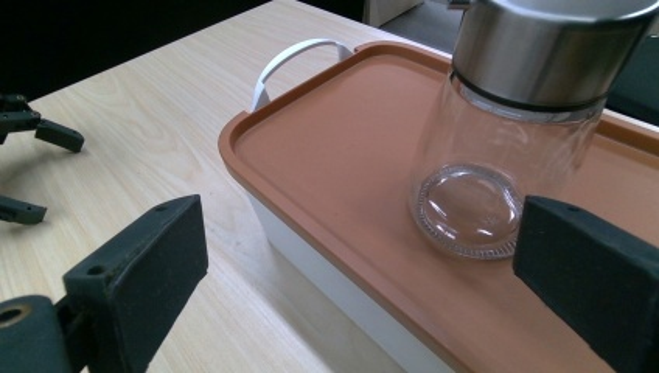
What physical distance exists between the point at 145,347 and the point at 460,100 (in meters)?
0.117

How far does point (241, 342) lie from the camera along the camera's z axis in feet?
0.734

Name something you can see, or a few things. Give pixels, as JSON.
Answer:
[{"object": "white handle", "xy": [300, 59]}, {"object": "clear glass jar", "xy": [498, 156]}]

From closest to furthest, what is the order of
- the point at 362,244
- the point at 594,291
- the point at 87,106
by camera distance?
1. the point at 594,291
2. the point at 362,244
3. the point at 87,106

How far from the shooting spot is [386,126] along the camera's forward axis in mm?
224

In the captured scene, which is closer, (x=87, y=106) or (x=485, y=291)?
(x=485, y=291)

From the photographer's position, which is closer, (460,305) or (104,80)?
(460,305)

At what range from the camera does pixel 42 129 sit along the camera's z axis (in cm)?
33.9

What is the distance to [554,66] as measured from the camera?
0.303 feet

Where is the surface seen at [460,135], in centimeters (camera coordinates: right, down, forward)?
(4.9, -1.9, 12.7)

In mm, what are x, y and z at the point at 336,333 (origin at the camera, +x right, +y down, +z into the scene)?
(5, 98, 224)

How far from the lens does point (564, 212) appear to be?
8.1 centimetres

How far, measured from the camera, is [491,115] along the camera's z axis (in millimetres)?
112

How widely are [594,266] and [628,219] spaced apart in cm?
13.5

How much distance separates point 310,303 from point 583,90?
200 millimetres

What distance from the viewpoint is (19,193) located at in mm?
331

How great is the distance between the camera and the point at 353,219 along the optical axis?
17.6 centimetres

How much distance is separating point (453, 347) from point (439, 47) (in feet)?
6.128
